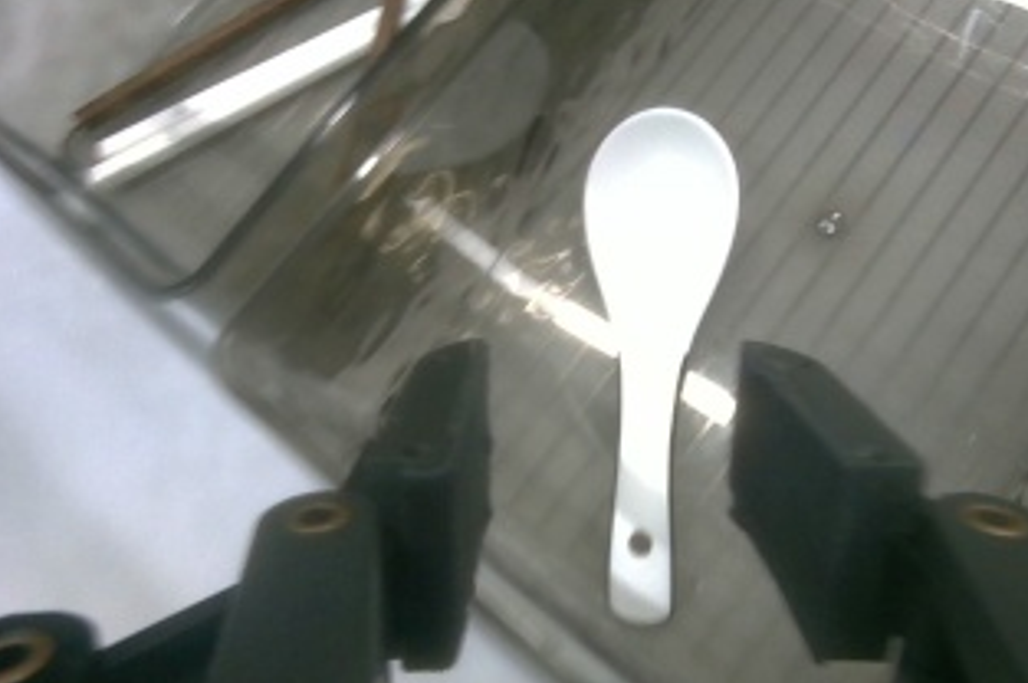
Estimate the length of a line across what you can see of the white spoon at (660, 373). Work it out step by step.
True size ≈ 13.5 cm
Edge pixels: (660, 110), (660, 622)
Size in the image = 622 - 110 = 512 px
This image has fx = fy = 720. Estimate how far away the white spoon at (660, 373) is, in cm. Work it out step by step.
Depth = focal length × true size / size in the image = 720 × 13.5 / 512 = 19.0 cm
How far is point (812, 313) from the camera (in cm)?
20.0
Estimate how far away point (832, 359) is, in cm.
19.6
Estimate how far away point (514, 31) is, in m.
0.176
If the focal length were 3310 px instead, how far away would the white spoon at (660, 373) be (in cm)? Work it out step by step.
Depth = focal length × true size / size in the image = 3310 × 13.5 / 512 = 87.3 cm
